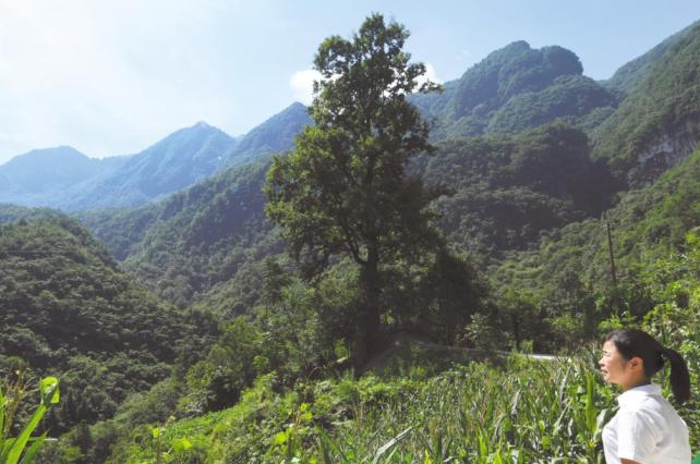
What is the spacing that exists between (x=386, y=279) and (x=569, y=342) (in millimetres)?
5297

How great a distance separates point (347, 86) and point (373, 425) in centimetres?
1345

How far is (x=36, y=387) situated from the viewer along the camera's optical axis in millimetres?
1260

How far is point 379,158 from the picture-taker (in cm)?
1577

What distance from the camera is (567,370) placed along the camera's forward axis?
15.2 ft

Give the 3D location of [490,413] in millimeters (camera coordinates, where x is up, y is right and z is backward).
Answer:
(-1454, 1092, -4245)

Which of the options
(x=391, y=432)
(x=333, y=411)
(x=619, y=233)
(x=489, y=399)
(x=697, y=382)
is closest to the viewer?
(x=391, y=432)

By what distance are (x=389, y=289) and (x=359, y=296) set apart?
1.04 m

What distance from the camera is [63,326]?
67.1 m

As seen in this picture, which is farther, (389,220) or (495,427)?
(389,220)

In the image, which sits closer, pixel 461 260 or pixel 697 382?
pixel 697 382

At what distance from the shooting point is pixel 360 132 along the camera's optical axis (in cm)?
1629

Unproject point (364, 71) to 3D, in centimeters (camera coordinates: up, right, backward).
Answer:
(497, 36, -1639)

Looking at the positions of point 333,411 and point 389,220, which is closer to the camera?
point 333,411

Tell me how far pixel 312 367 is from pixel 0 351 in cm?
5985

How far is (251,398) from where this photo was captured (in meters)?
13.9

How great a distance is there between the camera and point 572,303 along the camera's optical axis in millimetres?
24483

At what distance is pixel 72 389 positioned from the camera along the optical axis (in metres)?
53.7

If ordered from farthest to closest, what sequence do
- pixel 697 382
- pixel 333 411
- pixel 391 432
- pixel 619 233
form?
pixel 619 233 > pixel 333 411 > pixel 697 382 > pixel 391 432

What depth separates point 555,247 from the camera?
79748 millimetres

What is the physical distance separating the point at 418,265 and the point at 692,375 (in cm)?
1072

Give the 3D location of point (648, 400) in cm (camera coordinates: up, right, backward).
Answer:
(-65, 112, -211)

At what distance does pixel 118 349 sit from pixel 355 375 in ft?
212
